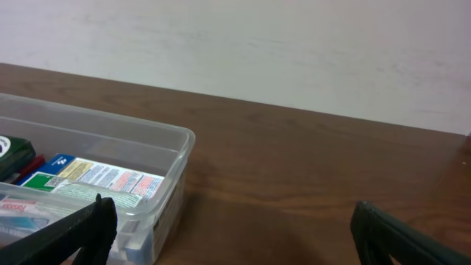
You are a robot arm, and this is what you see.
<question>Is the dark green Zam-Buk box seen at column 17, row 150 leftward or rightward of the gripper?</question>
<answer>Left</answer>
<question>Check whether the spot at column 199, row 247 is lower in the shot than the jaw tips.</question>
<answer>Yes</answer>
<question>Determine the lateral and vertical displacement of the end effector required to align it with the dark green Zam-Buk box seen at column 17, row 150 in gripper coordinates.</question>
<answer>24.0 cm left; 5.7 cm down</answer>
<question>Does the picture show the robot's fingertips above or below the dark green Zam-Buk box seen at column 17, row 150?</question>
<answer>Below</answer>
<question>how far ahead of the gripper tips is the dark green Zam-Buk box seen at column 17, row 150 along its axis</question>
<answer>15.6 cm</answer>
